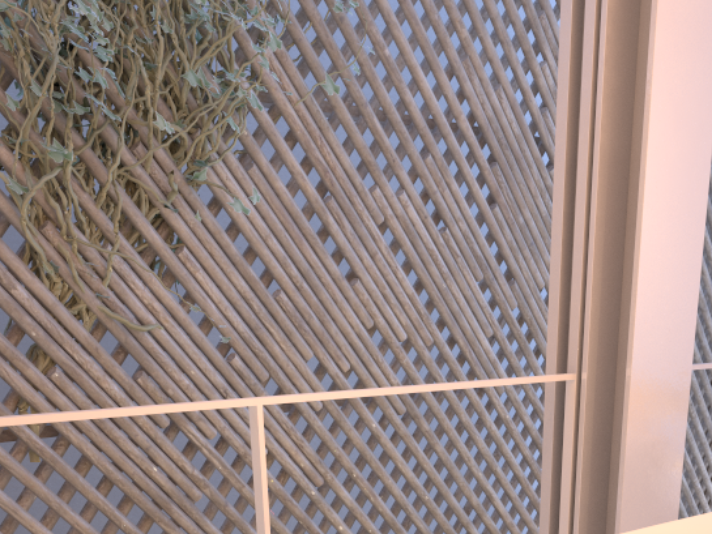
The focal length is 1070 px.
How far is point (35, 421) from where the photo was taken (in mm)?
1134

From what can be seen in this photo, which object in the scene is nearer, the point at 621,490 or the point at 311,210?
the point at 621,490

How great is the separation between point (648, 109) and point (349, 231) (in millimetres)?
1889

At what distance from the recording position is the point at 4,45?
2.70 meters

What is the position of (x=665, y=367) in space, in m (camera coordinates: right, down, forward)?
(0.45, 0.13, 1.65)

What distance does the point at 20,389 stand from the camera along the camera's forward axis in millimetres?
2652

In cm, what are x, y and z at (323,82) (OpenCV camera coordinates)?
(-8, -43, 333)

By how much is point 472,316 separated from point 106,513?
60.7 inches

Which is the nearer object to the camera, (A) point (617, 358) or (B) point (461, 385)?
(B) point (461, 385)

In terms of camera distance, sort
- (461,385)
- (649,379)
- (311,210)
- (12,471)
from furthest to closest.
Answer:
(311,210)
(12,471)
(649,379)
(461,385)

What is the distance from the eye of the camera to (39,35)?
2.79 meters

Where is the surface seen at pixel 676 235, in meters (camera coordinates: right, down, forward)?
(0.44, -0.04, 1.65)

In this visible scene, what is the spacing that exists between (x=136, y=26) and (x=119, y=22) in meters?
0.05

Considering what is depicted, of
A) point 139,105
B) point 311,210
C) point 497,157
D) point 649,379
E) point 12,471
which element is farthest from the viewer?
point 497,157

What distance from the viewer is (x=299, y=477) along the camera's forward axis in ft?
10.7

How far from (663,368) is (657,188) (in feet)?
0.76

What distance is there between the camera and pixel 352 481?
11.5 ft

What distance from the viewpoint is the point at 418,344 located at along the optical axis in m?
3.66

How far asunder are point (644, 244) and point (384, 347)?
207 cm

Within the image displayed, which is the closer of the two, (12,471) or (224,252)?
(12,471)

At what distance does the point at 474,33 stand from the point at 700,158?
92.4 inches

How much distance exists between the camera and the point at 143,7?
119 inches

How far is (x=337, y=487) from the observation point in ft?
11.1
